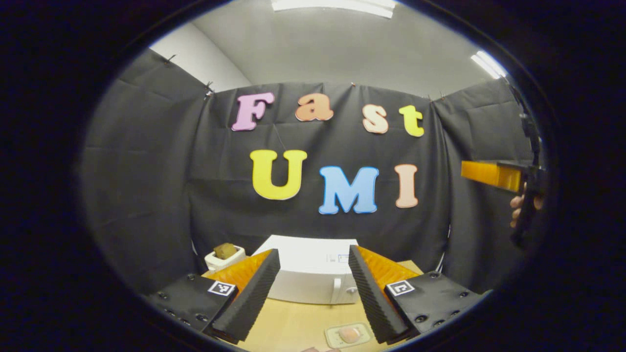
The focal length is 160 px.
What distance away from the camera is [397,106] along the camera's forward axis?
99.5 centimetres

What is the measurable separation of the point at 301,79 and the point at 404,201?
325.5cm

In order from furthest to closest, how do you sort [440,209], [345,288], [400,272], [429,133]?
[429,133] → [440,209] → [345,288] → [400,272]

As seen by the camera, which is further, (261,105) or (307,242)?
(261,105)

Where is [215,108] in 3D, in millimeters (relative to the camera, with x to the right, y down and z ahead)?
(-802, -658, 981)

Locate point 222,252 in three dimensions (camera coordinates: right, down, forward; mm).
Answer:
(-435, 405, 584)

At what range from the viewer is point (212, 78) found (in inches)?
64.91

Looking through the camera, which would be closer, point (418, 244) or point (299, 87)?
point (418, 244)

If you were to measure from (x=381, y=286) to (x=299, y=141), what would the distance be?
0.958 meters

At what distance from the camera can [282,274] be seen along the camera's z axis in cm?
42.6

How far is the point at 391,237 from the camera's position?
0.853 m

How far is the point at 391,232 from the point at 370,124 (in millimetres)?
829

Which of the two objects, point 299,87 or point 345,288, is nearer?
point 345,288

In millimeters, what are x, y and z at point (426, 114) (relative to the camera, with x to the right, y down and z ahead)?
(974, -623, 969)

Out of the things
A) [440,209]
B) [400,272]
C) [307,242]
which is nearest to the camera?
[400,272]

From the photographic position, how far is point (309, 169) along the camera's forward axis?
937 mm

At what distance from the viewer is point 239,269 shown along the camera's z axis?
0.097 m

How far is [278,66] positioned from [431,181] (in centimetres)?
329.2

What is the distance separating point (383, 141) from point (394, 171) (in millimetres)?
246

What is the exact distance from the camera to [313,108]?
3.221 ft

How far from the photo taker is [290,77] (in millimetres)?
2672

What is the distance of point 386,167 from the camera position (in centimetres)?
92.1

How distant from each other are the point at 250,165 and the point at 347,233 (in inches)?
30.00
